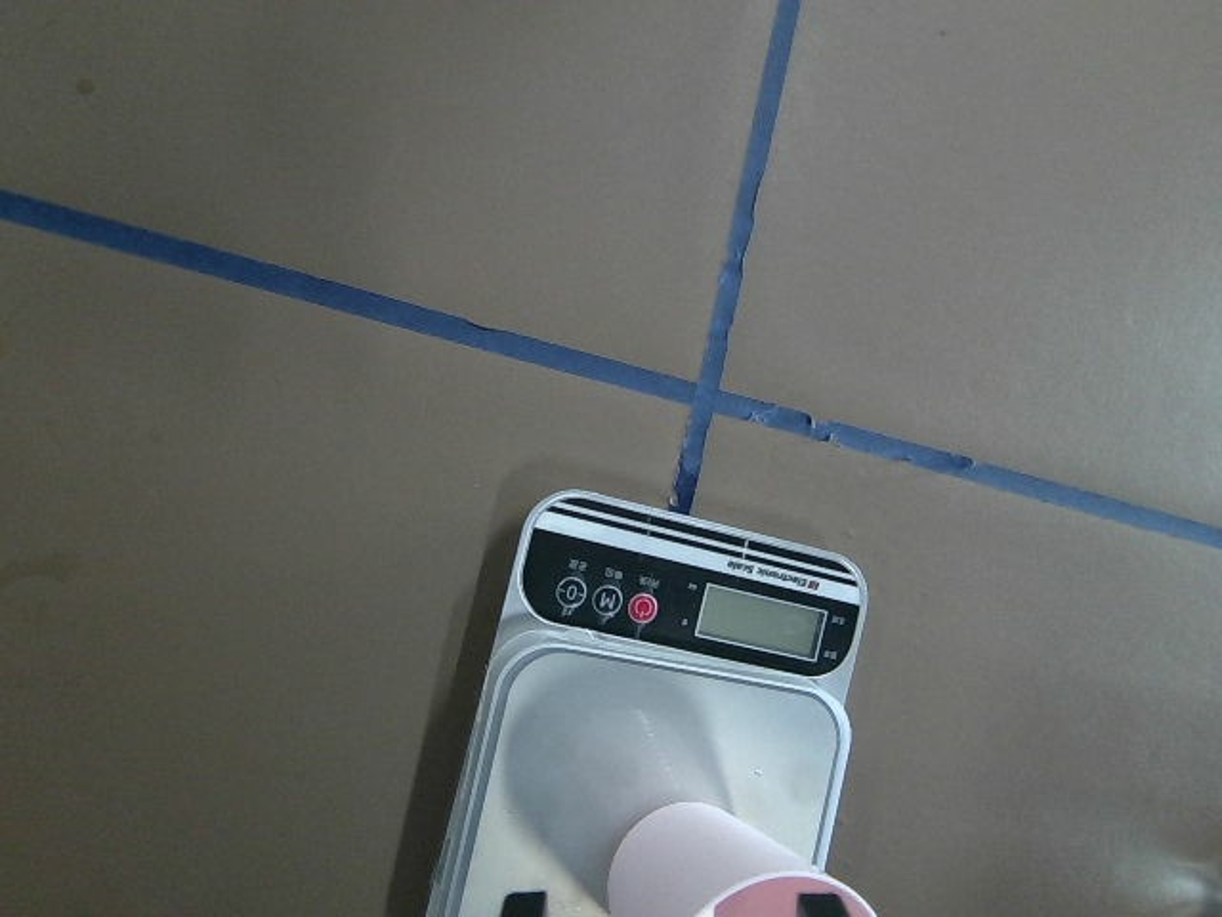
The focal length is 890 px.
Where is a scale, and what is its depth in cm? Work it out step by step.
Location: (673, 660)
Endpoints: (482, 697), (839, 786)
Apparent size = sqrt((839 - 482)**2 + (786 - 697)**2) = 368 px
Actual size ~ 14.7 cm
Distance from the camera = focal length * actual size / apparent size = 890 * 14.7 / 368 = 35.6 cm
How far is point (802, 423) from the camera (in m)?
0.38
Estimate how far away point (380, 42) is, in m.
0.34
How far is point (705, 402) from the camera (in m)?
0.37
